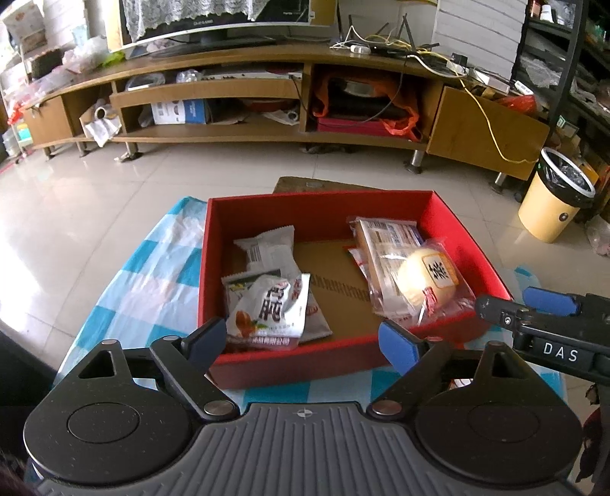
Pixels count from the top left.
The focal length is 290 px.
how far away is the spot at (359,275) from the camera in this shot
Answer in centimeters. 32.5 centimeters
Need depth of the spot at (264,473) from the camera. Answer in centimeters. 4.0 centimeters
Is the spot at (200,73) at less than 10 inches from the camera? no
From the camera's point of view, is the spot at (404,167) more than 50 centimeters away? yes
